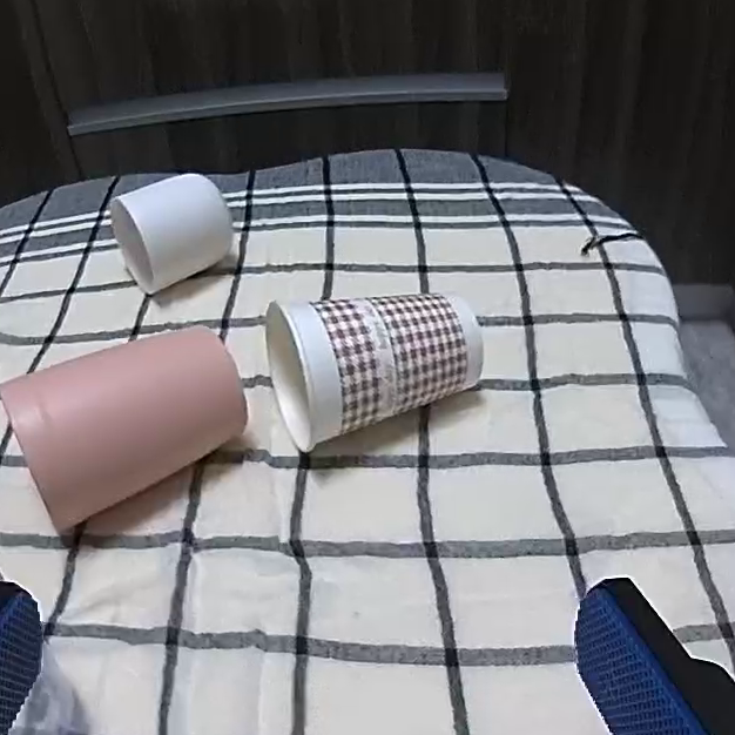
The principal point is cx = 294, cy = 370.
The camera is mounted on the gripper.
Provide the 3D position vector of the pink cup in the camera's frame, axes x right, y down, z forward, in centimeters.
(-8.6, 1.4, 29.9)
